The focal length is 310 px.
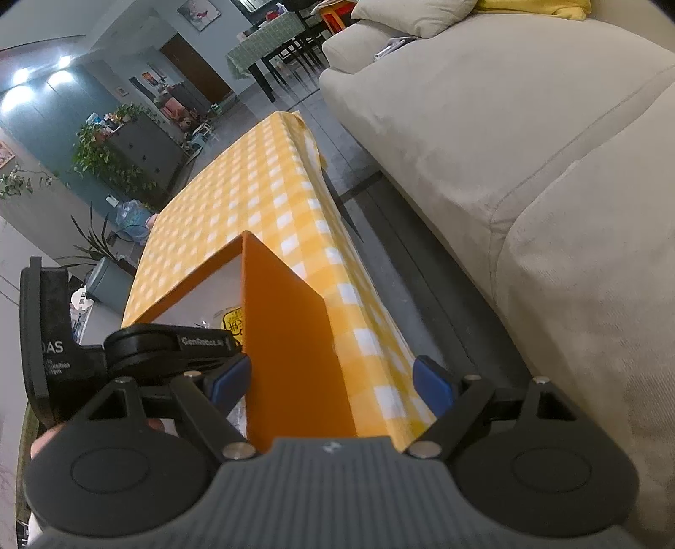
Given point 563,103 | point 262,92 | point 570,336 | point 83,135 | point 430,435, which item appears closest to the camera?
point 430,435

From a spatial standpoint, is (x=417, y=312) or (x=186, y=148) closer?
(x=417, y=312)

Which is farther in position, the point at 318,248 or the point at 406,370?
the point at 318,248

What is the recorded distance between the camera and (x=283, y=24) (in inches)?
88.50

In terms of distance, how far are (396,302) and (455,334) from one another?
0.19 m

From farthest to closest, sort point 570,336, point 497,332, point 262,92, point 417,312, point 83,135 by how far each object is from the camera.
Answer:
1. point 262,92
2. point 83,135
3. point 417,312
4. point 497,332
5. point 570,336

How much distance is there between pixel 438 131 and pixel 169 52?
551.0cm

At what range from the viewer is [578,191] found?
9.59 inches

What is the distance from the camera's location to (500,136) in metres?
0.34

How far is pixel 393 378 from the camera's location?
266 mm

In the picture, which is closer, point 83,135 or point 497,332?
point 497,332

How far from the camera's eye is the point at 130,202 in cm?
230.6

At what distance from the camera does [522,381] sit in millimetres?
529

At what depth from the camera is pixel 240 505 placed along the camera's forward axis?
1.53 inches

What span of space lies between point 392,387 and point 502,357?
0.45m

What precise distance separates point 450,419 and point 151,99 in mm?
5639

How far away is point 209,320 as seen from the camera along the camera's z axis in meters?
0.34

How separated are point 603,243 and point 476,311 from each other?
0.48m

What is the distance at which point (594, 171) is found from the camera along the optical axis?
23.4cm

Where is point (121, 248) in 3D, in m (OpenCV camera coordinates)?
(-1.817, -0.277, 2.273)

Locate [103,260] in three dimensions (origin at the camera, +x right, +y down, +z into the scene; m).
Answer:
(-1.351, -0.118, 1.499)

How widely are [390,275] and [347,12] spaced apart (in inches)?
95.30

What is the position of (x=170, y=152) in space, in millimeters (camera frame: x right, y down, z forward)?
(-1979, -1560, 3267)
